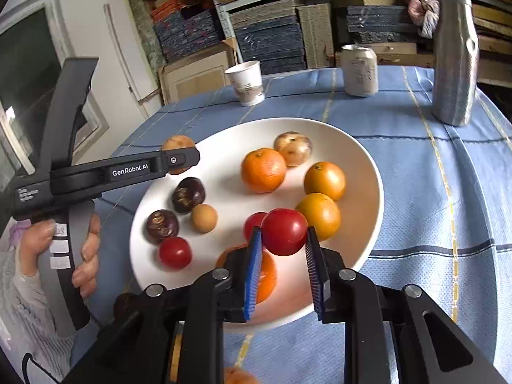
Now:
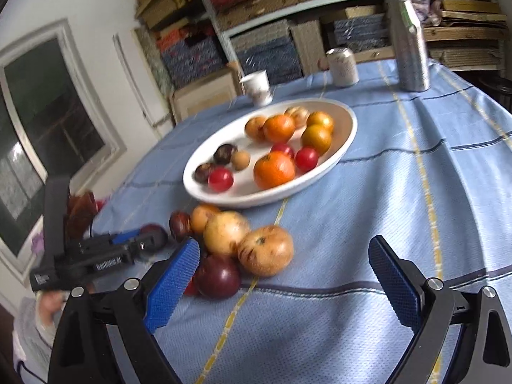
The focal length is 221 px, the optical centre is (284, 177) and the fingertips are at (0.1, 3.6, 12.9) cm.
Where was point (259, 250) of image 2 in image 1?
out of view
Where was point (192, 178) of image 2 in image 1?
[142, 232]
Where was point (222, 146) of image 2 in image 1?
[183, 184]
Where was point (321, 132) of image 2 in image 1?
[326, 209]
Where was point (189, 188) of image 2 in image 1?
[134, 249]
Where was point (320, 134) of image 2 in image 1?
[325, 212]
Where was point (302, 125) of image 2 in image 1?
[298, 163]
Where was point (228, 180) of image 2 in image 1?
[184, 256]
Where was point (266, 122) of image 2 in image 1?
[245, 161]
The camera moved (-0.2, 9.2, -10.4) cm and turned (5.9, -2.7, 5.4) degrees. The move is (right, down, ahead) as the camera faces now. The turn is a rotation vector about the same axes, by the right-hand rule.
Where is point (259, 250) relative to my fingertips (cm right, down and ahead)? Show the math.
In image 1: out of view, so can't triangulate
Depth ~ 16.2 cm
Right of the camera ~ -2.0 cm
Down from the camera ~ 5.6 cm
From the fingertips = (right, down, depth) - fingertips = (-2.0, 5.6, 16.2) - (0.1, 3.6, 12.9) = (-2.1, 2.0, 3.3) cm
If I closed now, would that point be between the fingertips? no
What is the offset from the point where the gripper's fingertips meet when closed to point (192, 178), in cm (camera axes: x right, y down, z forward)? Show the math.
In image 1: (142, 232)
Lens distortion: too large to triangulate
Depth ~ 29.6 cm
Right of the camera ~ -13.2 cm
Down from the camera ~ 0.2 cm
From the fingertips = (right, down, depth) - fingertips = (-13.2, 0.2, 29.6) - (0.1, 3.6, 12.9) = (-13.3, -3.4, 16.7) cm
If I closed now, would that point be between the fingertips? no
